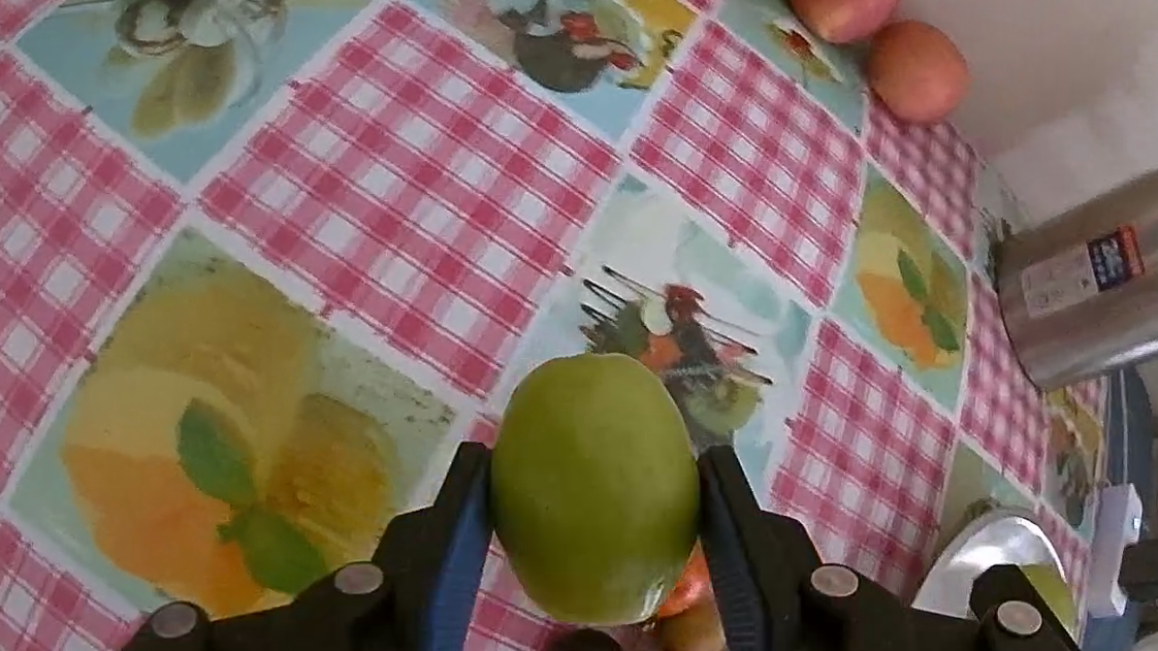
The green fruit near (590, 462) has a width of 36 millimeters.
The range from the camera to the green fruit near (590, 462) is 100 millimeters.
